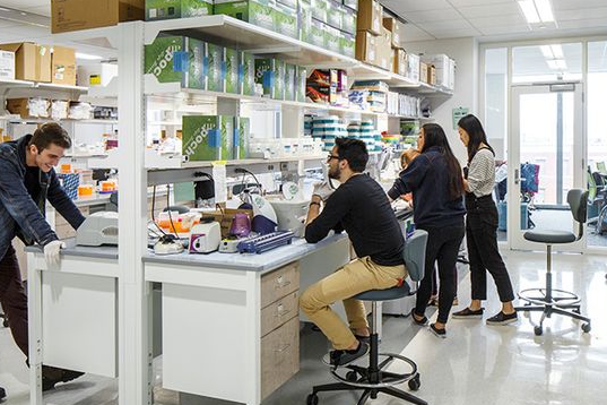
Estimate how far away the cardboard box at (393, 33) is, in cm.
564.5
